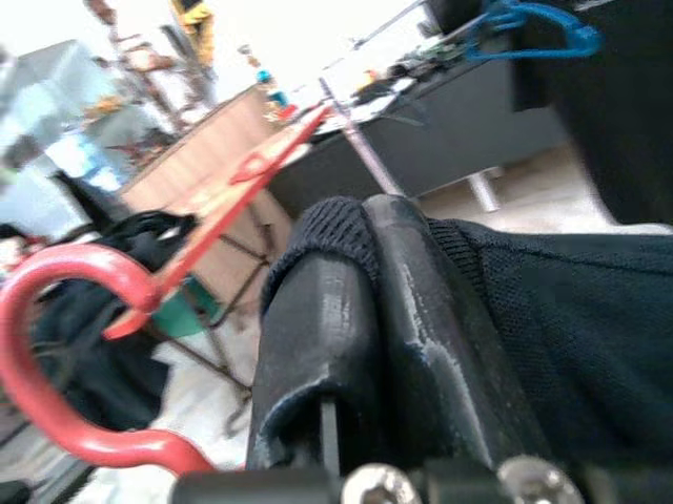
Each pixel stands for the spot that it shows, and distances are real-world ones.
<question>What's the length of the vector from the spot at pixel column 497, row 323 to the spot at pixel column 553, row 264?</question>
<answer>About 19 mm, straight-line.</answer>
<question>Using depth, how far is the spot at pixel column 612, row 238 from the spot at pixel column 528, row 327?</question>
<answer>I'd say 35 mm.</answer>
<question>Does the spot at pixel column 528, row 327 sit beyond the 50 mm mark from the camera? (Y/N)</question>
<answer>Y.</answer>
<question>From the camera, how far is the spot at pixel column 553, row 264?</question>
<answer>Roughly 88 mm.</answer>
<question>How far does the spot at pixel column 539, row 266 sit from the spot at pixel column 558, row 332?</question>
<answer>Roughly 14 mm in a straight line.</answer>
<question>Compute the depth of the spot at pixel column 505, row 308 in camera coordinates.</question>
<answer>Around 83 mm.</answer>
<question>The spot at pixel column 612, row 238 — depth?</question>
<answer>98 mm.</answer>
